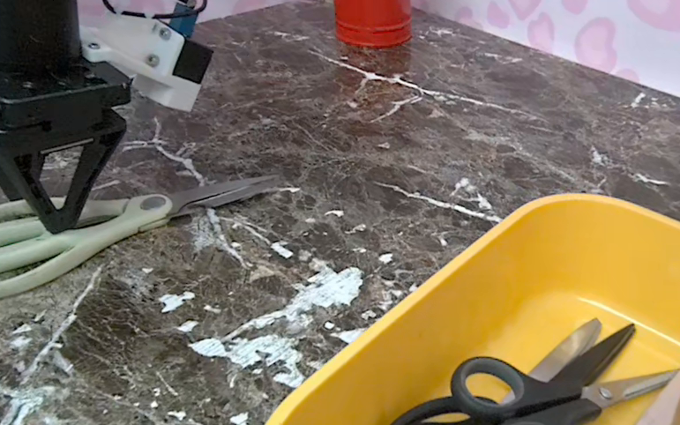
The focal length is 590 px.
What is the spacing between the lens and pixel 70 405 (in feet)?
1.03

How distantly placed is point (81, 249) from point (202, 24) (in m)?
0.43

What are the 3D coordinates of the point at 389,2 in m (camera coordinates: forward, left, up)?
(0.675, -0.062, 0.219)

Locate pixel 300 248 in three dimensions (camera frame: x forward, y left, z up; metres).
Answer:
(0.401, 0.022, -0.022)

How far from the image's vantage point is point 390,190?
0.45 m

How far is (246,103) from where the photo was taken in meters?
0.58

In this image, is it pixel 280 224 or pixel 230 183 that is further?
pixel 230 183

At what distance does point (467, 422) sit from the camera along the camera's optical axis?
262mm

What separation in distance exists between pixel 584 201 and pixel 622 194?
14.7cm

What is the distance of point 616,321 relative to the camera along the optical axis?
0.32m

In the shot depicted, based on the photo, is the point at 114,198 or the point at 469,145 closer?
the point at 114,198

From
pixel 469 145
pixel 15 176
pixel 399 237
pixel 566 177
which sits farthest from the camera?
pixel 469 145

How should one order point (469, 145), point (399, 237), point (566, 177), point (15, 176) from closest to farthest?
point (15, 176), point (399, 237), point (566, 177), point (469, 145)

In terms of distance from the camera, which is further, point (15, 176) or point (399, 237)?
point (399, 237)

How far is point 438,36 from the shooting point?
721mm

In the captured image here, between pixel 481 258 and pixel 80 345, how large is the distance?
21.7cm

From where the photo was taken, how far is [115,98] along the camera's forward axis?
14.35 inches

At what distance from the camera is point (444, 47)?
691 millimetres

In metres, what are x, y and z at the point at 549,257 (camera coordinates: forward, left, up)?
(0.321, -0.121, -0.024)

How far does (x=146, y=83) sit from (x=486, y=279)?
0.857ft

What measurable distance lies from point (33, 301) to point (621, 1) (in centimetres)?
59.8

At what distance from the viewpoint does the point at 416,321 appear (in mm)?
259

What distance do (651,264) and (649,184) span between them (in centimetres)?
16.4
